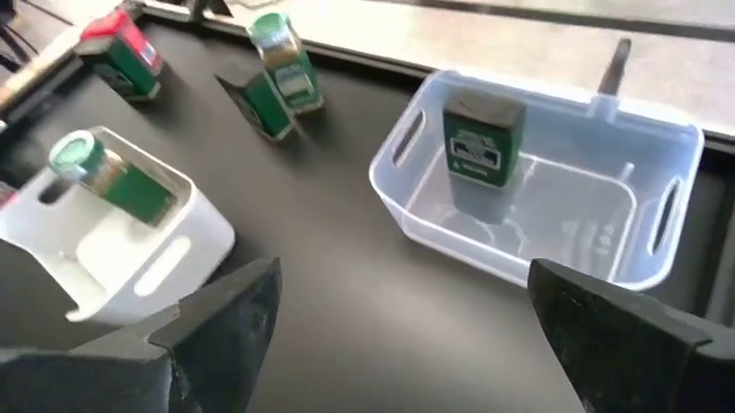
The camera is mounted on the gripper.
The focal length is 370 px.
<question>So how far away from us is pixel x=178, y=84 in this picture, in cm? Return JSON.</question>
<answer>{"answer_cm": 54.4}</answer>
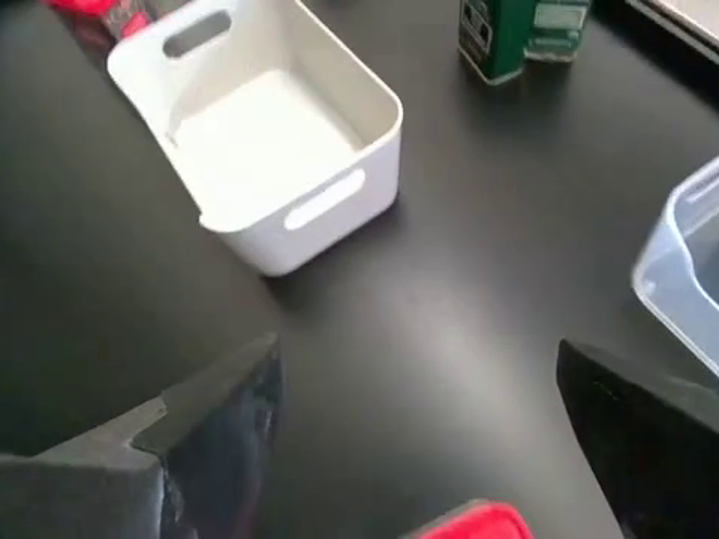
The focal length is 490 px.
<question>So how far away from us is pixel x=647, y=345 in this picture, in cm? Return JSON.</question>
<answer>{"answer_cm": 28.7}</answer>
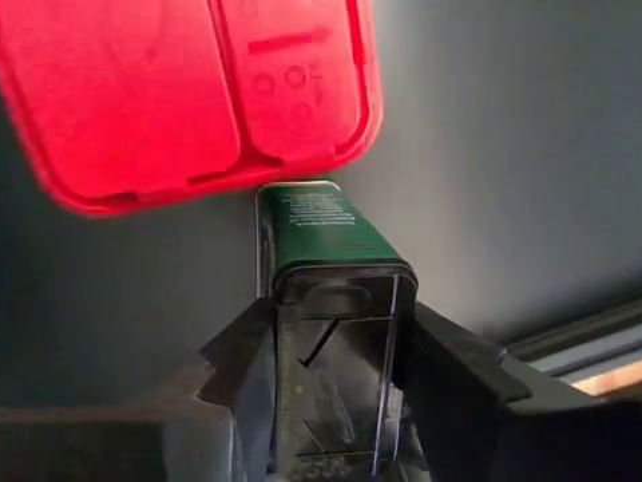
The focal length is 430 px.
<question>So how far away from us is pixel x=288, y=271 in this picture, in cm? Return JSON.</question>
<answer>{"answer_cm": 8.4}</answer>
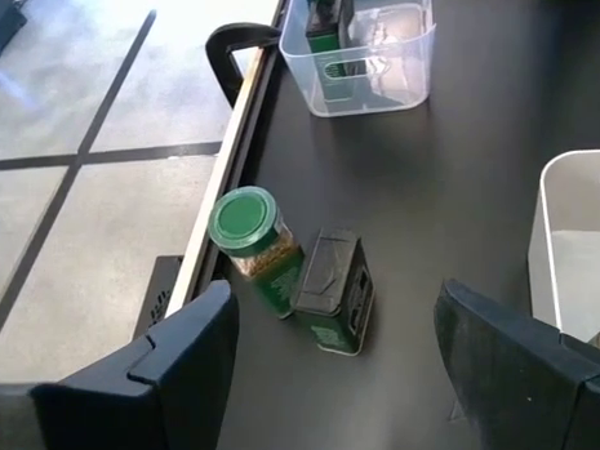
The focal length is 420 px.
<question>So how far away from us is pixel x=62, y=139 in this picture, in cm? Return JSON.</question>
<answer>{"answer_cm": 200.6}</answer>
